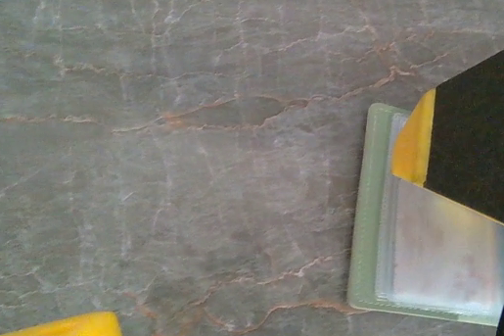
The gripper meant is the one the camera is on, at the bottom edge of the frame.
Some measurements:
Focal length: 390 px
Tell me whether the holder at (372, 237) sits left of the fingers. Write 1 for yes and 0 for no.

0

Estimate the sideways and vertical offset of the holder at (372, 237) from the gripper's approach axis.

right: 0.031 m / down: 0.036 m

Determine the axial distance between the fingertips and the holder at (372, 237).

0.088 m

